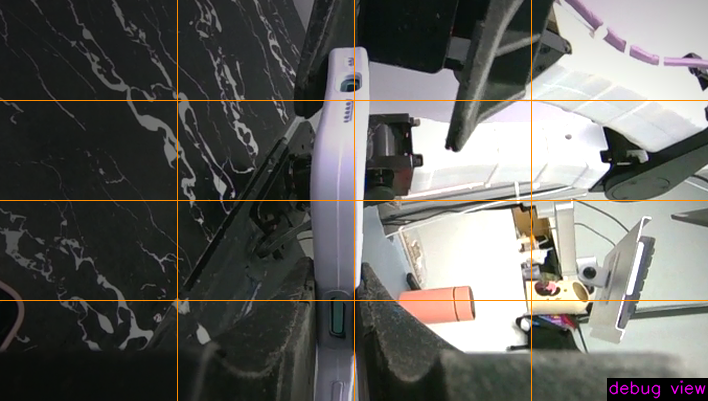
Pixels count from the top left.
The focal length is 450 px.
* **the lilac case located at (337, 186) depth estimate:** 0.100 m
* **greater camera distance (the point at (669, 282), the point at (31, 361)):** the point at (669, 282)
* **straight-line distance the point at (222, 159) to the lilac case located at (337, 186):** 0.337 m
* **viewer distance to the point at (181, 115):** 0.372 m
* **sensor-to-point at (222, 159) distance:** 0.413 m
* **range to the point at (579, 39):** 0.330 m
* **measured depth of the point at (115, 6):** 0.324 m
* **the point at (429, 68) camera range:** 0.210 m
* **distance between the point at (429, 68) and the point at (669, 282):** 3.451 m
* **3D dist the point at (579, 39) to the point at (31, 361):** 0.374 m
